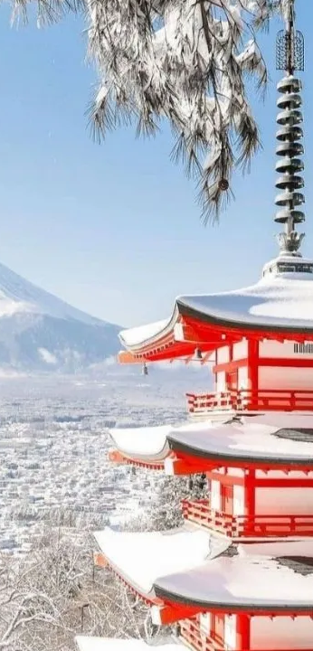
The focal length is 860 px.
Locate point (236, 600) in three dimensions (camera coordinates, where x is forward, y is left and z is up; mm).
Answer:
(9071, -844, -2904)

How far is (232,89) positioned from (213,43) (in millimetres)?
215

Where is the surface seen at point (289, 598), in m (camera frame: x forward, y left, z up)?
(9.11, -1.41, -2.89)

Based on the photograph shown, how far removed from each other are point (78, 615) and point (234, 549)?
25421mm

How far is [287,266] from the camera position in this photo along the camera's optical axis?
1117cm

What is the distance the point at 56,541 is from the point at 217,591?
35625 millimetres

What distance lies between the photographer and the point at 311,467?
955cm

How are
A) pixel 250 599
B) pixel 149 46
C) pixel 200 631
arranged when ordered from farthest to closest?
pixel 200 631, pixel 250 599, pixel 149 46

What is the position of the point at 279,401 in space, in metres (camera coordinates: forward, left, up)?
(10.26, -1.46, -0.91)

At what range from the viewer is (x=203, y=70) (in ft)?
12.5

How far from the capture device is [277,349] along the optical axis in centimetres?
1054

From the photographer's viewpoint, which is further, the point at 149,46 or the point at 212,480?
the point at 212,480

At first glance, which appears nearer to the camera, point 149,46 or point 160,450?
point 149,46

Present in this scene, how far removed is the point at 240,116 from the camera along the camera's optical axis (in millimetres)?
3984

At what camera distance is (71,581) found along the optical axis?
3417cm

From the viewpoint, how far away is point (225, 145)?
4.01 m

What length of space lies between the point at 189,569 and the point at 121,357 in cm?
470

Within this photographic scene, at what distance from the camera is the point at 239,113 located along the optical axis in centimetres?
398

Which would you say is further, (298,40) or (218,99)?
(298,40)

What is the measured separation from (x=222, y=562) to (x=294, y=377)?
7.72 feet

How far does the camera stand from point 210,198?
4.05m

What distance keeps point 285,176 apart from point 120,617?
22.4 metres

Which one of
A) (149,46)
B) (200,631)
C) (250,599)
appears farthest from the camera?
(200,631)
